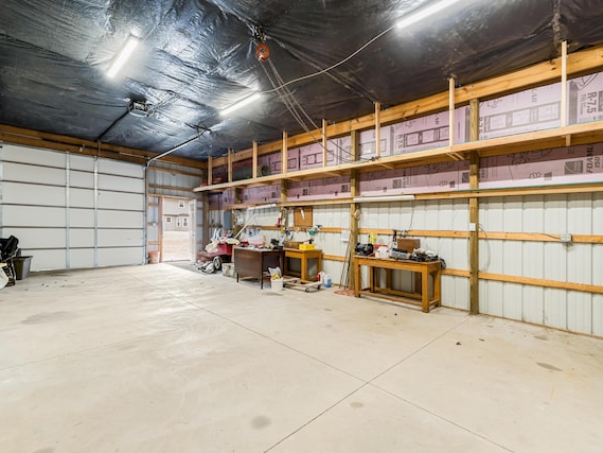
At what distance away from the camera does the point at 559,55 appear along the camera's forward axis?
3371 mm

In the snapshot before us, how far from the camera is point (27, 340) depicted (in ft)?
10.2

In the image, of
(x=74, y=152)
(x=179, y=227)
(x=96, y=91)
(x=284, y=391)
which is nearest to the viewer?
(x=284, y=391)

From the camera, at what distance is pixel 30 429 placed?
1761 millimetres

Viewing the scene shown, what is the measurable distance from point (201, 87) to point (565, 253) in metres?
5.46

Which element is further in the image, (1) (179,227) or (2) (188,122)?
(1) (179,227)

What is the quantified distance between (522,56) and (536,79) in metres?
0.37

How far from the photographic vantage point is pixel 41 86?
15.5 feet

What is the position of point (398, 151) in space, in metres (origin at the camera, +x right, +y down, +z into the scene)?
(1.70, -1.31, 5.01)

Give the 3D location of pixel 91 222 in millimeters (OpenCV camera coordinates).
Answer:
(-5662, -118, 8021)

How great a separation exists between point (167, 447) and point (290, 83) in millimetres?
4221

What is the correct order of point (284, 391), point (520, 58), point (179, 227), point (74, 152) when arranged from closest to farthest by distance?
point (284, 391), point (520, 58), point (74, 152), point (179, 227)

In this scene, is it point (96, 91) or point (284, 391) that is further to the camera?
point (96, 91)

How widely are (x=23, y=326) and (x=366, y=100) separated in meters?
5.56

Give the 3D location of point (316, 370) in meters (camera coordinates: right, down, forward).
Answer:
(0.13, 1.21, 2.44)

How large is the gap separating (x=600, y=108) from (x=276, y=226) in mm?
5941

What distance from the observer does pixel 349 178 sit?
19.1 ft

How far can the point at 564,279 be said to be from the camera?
345cm

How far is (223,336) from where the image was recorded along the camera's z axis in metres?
3.20

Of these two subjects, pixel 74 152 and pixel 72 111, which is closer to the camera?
pixel 72 111

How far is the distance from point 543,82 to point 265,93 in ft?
12.4

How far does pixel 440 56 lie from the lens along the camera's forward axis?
137 inches

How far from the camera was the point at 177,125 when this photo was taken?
636cm
